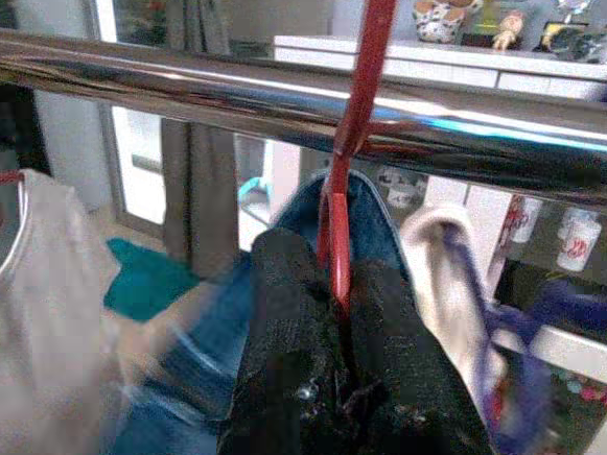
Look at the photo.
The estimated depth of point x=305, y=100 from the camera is 11.5 centimeters.
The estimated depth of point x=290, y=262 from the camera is 8.6 centimeters.
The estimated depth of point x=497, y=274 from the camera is 74.5 centimeters.
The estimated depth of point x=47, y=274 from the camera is 39.2 centimeters.
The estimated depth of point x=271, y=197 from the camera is 86.1 centimeters.
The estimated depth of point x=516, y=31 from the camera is 79.4 centimeters.
